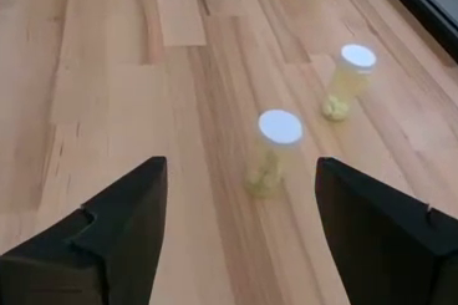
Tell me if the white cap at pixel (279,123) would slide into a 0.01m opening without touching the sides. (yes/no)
No

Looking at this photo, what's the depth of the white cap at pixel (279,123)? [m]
0.24

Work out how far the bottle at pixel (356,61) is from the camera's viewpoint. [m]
0.29

